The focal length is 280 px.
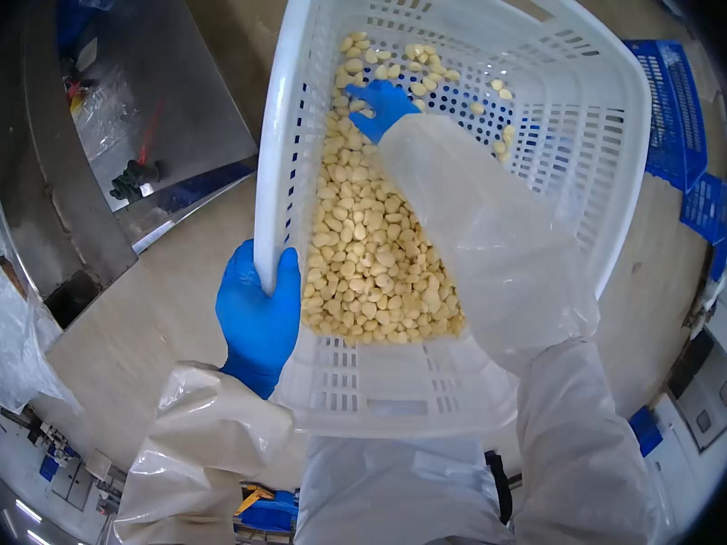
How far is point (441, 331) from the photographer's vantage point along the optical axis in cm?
55.8

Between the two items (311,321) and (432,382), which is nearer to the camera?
(432,382)

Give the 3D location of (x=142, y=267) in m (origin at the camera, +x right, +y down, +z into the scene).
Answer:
(-0.993, -0.026, 0.967)

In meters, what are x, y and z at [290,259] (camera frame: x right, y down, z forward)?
(-0.065, -0.012, 0.245)

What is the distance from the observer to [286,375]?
0.406 m

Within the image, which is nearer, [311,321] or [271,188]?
[271,188]

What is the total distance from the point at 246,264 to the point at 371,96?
11.56 inches

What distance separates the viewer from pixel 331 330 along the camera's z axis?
19.80 inches

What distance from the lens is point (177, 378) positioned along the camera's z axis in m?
0.195

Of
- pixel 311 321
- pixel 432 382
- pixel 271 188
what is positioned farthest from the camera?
pixel 311 321

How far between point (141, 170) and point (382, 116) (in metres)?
0.704

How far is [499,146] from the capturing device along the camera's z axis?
18.18 inches

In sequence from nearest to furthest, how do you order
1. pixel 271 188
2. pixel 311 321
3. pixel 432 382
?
pixel 271 188
pixel 432 382
pixel 311 321

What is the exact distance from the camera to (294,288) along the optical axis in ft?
0.785

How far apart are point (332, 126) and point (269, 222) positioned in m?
0.308

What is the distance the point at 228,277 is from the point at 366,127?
27.0 cm

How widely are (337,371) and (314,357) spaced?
0.149 ft

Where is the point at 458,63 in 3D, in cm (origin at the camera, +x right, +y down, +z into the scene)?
(18.0, -38.4, 38.6)

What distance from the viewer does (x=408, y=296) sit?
19.09 inches

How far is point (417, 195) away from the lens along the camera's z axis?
0.319 meters

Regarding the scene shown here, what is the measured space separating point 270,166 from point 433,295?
1.262 ft

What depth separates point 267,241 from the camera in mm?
208
